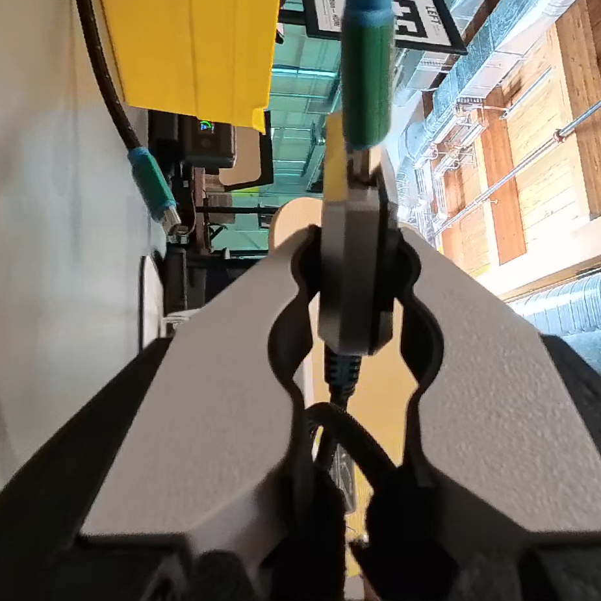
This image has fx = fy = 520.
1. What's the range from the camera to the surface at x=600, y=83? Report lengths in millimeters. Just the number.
3534
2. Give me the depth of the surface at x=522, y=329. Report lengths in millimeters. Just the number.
92
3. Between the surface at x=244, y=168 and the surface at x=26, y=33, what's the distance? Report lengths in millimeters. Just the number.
2786
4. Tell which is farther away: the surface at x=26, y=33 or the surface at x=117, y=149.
surface at x=117, y=149
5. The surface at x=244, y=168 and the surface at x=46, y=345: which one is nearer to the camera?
surface at x=46, y=345
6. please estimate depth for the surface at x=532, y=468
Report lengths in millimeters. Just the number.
68
